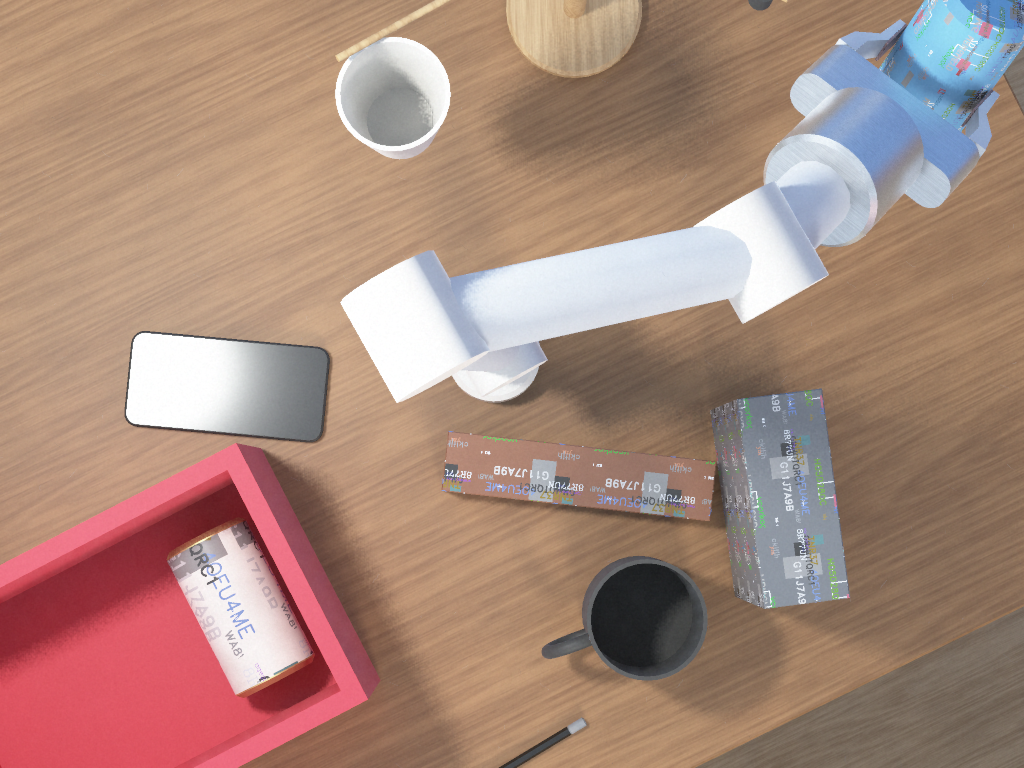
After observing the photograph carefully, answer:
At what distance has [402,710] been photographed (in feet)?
5.794

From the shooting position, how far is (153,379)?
1.769m

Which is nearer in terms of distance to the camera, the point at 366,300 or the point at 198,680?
the point at 366,300

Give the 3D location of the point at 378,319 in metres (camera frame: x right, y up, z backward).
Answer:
(-0.067, 0.032, -1.151)

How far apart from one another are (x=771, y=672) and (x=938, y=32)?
0.587 m

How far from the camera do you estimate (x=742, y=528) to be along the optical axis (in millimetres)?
1650

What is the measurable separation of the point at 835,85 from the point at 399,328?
34.5 cm

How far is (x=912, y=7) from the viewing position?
179.5 cm

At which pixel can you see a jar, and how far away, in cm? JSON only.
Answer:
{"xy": [956, 53], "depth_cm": 137.2}

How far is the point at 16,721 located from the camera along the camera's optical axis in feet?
5.778

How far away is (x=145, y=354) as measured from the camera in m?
1.770

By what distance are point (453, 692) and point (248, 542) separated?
0.649 feet

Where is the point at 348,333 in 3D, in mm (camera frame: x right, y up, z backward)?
(-126, 39, -1780)

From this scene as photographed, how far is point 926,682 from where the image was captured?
246.1cm

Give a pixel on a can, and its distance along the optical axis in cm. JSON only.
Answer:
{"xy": [240, 607], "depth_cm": 170.1}

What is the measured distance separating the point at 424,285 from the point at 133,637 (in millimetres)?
704

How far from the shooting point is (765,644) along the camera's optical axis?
5.807 ft

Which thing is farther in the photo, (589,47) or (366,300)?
(589,47)
